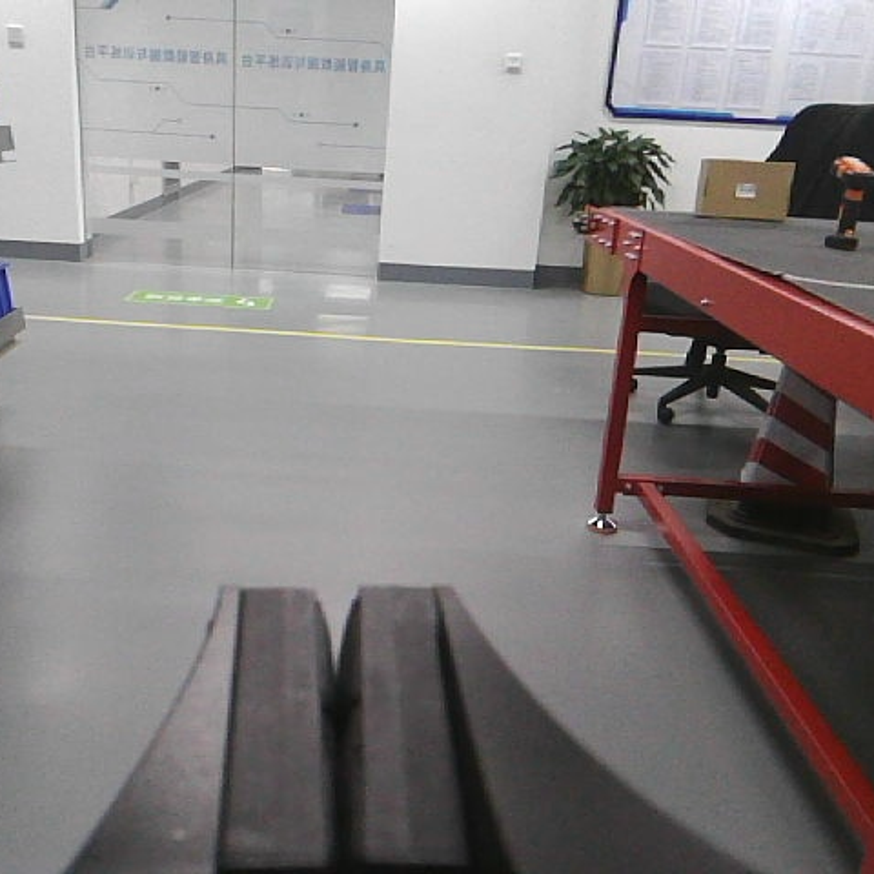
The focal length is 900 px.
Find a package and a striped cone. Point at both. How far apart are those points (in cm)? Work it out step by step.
Package: pixel (734, 190), depth ≈ 242.7 cm
Striped cone: pixel (792, 454), depth ≈ 229.6 cm
Gap across the image ≈ 70.4 cm
Depth gap = 242.7 - 229.6 = 13.1 cm
Straight-line distance = √(gap across the image² + depth gap²) = √(70.4² + 13.1²) = 71.6 cm
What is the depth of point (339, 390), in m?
3.32
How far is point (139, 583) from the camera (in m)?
1.95
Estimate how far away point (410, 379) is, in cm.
351.4
